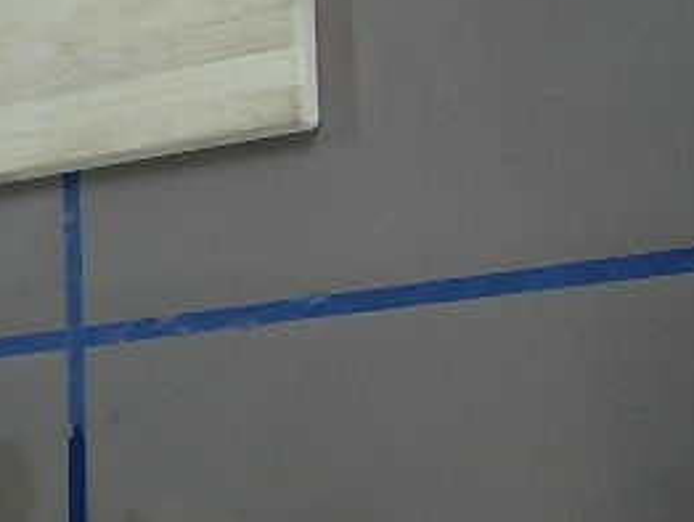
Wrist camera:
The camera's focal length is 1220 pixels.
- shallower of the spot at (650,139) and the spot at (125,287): spot at (650,139)
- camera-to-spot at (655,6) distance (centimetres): 49
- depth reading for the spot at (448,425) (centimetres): 52
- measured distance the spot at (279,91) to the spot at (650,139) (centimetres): 17
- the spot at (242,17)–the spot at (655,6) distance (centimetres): 19
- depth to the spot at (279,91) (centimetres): 55
